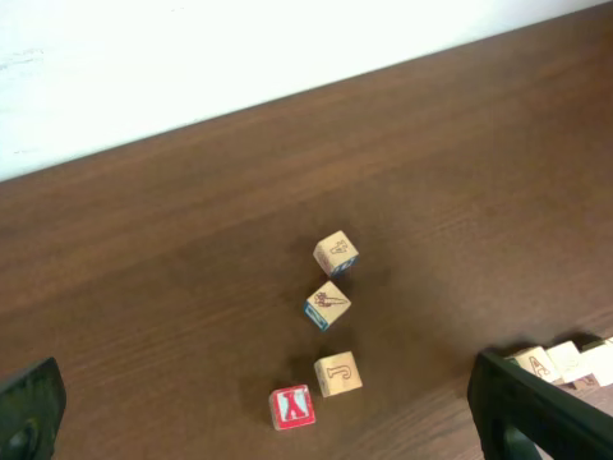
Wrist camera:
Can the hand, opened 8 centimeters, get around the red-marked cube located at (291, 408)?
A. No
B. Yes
B.
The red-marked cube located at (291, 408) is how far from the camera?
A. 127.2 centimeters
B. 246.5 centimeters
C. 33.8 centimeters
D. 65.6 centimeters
C.
